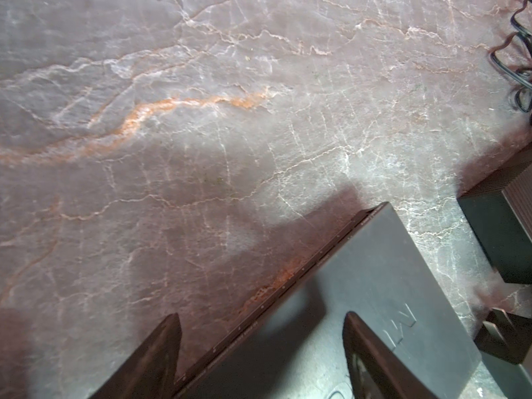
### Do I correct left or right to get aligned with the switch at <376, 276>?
right

